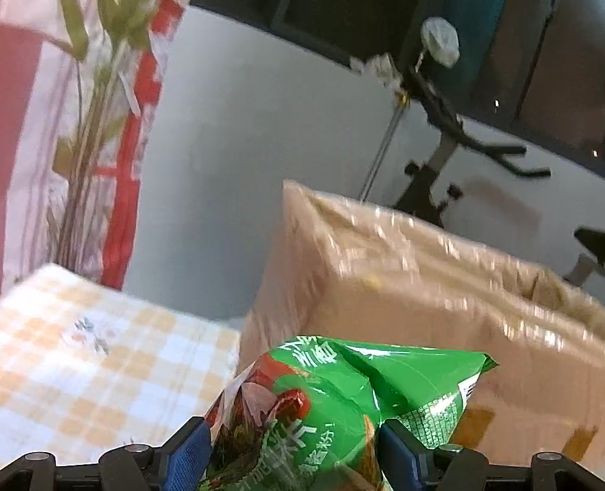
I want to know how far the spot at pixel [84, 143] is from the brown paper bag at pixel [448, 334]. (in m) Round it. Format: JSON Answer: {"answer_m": 0.6}
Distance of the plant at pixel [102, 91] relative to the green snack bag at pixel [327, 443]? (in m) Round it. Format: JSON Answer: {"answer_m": 0.6}
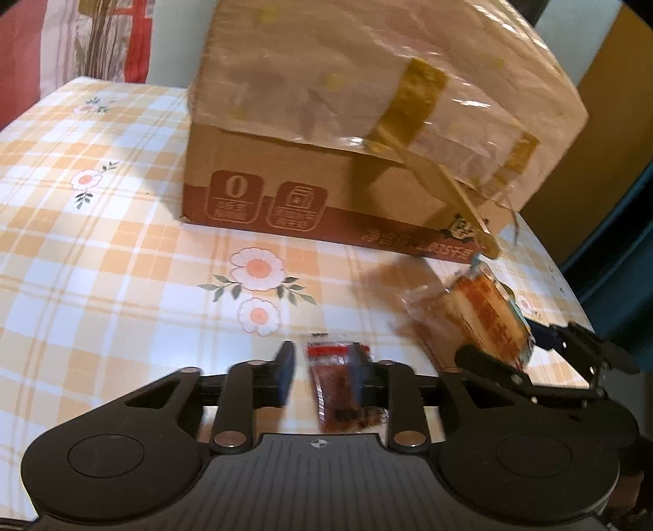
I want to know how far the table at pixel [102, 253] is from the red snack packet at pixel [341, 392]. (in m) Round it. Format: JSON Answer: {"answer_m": 0.2}
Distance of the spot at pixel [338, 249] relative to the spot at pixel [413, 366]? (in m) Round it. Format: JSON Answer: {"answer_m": 0.1}
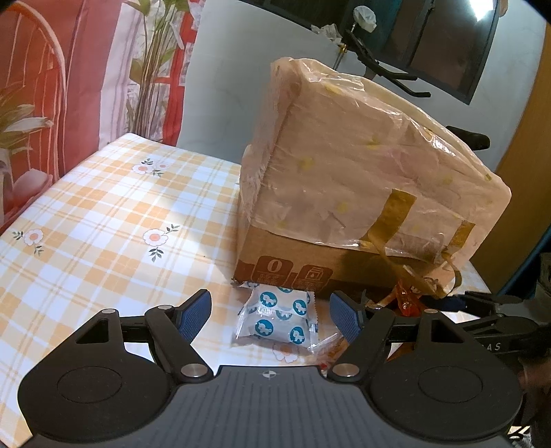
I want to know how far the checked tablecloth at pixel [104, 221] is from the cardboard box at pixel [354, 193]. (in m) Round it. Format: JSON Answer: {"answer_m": 0.3}
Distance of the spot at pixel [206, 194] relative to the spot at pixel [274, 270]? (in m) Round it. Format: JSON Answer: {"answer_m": 0.2}
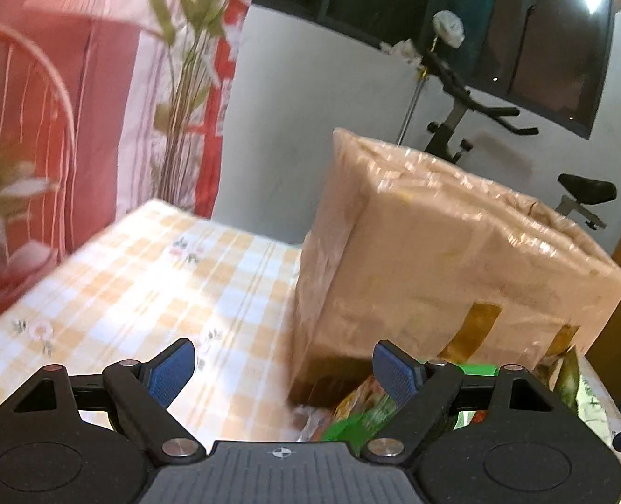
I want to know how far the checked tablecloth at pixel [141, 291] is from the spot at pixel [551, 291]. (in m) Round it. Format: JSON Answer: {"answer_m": 0.4}
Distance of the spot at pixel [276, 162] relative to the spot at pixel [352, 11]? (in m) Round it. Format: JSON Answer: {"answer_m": 0.8}
